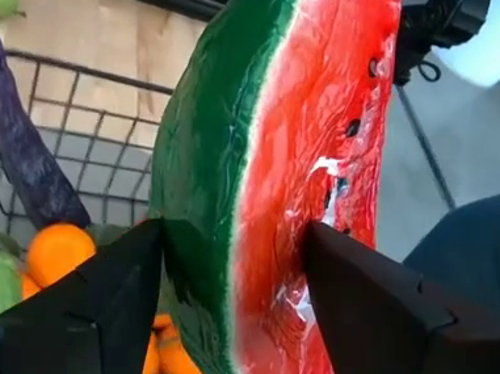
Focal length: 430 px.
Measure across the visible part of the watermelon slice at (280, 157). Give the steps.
True size ≈ 6.2 cm
Edges: (155, 142), (380, 170)
Size in the image = √((380 − 155)² + (170 − 142)²) = 227 px
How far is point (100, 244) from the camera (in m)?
0.33
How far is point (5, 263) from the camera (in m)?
0.26
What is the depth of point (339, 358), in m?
0.09
